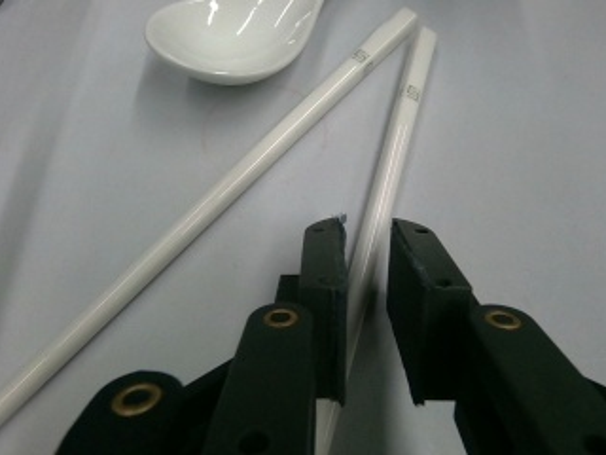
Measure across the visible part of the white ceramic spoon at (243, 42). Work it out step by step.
Physical size: about 4.9 cm
Endpoints: (148, 42), (305, 42)
Size in pixels = 305 - 148 = 157 px
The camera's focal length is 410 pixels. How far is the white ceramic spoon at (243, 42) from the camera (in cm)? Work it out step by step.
Distance = focal length * physical size / size in pixels = 410 * 4.9 / 157 = 12.8 cm
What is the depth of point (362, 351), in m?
0.106
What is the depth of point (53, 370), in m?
0.101
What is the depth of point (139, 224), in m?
0.118
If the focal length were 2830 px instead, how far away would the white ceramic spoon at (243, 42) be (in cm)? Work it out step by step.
Distance = focal length * physical size / size in pixels = 2830 * 4.9 / 157 = 88.3 cm
